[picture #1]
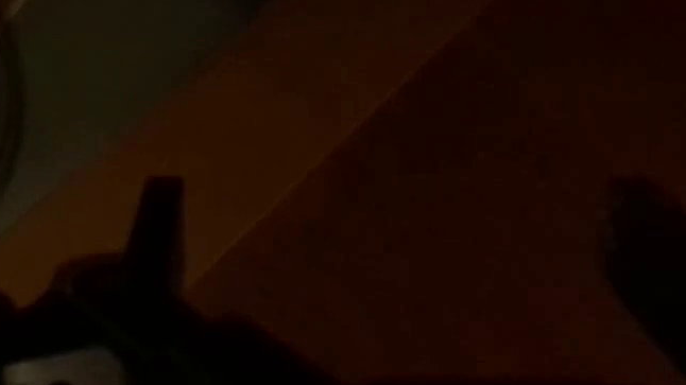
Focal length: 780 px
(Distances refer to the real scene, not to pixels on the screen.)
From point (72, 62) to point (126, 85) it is 5 cm.
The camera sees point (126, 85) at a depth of 55 cm.
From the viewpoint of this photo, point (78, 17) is 56 cm away.
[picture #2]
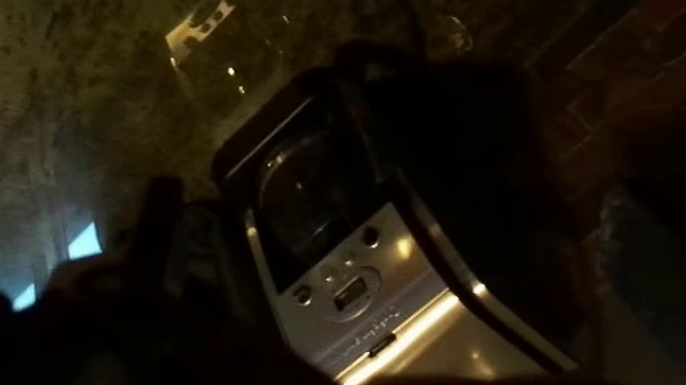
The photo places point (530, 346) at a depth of 73 cm.
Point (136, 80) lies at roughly 83 cm from the camera.
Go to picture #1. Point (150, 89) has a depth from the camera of 55 cm.
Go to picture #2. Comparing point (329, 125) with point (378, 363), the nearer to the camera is point (378, 363).
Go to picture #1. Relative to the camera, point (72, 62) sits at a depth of 56 cm.
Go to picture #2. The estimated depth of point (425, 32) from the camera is 94 cm.
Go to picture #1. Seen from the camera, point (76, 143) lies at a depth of 57 cm.
